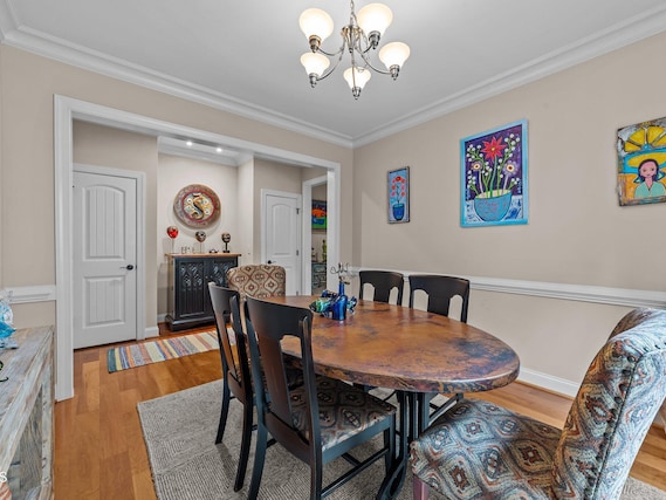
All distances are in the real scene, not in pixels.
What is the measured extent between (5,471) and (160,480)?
0.97 m

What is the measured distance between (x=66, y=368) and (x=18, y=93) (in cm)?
192

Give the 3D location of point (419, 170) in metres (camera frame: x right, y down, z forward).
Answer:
(0.94, -0.86, 3.42)

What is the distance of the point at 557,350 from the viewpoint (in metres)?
2.39

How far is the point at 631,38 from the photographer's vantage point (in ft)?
6.60

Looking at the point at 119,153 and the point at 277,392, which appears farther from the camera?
the point at 119,153

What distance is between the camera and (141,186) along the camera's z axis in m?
3.85

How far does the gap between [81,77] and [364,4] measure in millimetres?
2136

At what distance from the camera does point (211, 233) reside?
201 inches

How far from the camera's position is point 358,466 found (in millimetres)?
1317

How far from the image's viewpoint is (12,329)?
1.26 m

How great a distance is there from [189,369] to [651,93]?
4050mm

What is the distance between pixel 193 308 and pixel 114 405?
206 cm

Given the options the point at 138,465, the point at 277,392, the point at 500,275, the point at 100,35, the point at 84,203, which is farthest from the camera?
the point at 84,203

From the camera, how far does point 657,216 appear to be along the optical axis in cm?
194

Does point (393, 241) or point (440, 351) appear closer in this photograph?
point (440, 351)

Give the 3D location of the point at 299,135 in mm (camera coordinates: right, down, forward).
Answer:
(-385, -1324, 3691)

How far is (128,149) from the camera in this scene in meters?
3.79

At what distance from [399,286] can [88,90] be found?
2761 mm

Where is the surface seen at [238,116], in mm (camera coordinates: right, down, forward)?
(-942, -1334, 3217)

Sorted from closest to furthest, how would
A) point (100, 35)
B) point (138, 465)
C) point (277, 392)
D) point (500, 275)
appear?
point (277, 392) → point (138, 465) → point (100, 35) → point (500, 275)

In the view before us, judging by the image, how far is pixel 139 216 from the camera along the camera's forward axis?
383 centimetres

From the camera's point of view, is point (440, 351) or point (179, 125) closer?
point (440, 351)
